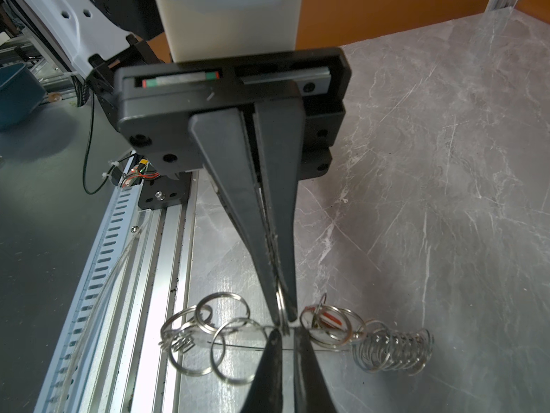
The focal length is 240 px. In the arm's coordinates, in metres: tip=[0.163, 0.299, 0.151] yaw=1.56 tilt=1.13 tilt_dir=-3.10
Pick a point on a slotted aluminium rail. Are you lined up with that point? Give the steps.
Slotted aluminium rail: pixel (114, 254)
Where the gripper would land, going straight down: (304, 371)
Offset right in the image ~ -0.233 m
Offset up in the image ~ 0.121 m
Image right, in the arm's axes = (cos(yaw), sin(yaw)) = (cos(1.56), sin(1.56)) = (0.011, 1.000)
Image up, in the arm's axes = (-sin(yaw), cos(yaw)) = (-1.000, 0.011)
Move = offset right * image right + offset up * image up = -0.233 * (0.011, 1.000) + 0.121 * (-1.000, 0.011) = (-0.124, -0.232) m
Goal = tip + move = (0.163, 0.299) + (-0.124, -0.232) = (0.039, 0.067) m
Length of the move = sqrt((-0.124)**2 + (-0.232)**2) = 0.263 m
Lined up (within 0.02 m)? 0.263 >= 0.02, so no
